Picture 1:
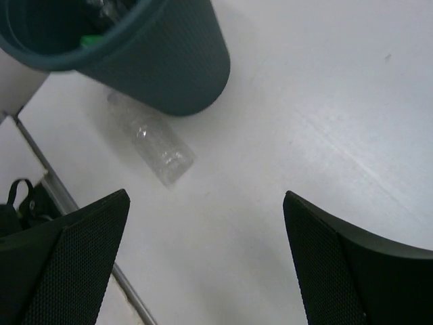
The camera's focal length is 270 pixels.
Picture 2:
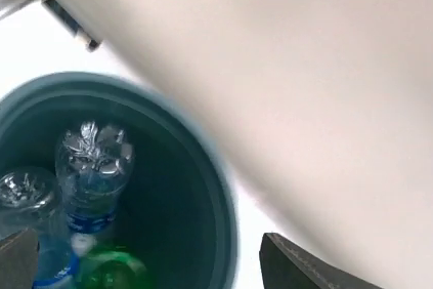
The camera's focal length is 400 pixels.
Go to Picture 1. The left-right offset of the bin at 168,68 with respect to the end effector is five centimetres to the left.
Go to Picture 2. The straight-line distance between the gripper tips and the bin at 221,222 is twenty-two centimetres.
